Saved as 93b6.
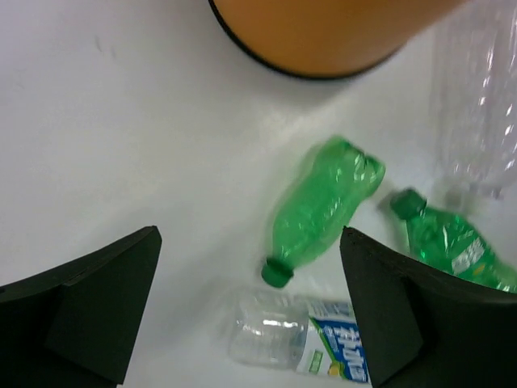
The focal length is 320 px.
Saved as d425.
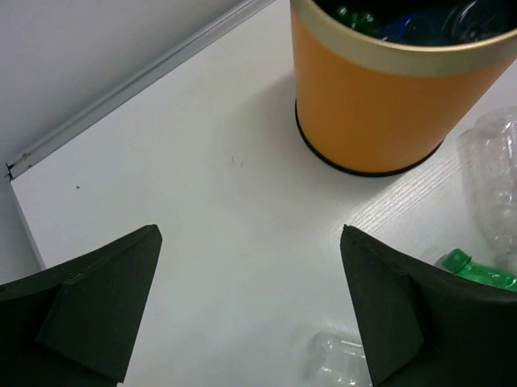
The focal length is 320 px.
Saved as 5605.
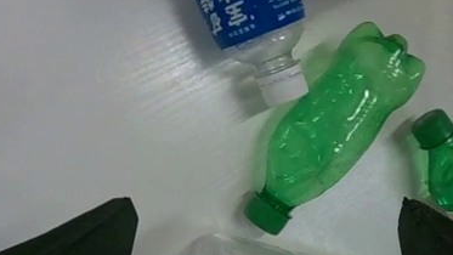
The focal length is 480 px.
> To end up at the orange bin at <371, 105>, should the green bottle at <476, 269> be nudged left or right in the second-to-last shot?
left
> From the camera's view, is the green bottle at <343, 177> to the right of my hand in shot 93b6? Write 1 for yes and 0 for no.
1
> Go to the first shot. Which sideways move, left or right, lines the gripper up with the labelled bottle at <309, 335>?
right
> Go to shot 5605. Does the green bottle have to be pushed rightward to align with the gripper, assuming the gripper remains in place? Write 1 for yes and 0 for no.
0
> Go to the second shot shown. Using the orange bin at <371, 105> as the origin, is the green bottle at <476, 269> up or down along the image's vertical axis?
down
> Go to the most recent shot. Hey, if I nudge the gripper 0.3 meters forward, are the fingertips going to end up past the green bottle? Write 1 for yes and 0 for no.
1
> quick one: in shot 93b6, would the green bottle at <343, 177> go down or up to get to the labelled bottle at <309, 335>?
down
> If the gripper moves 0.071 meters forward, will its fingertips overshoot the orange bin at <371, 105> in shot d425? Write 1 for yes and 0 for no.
0
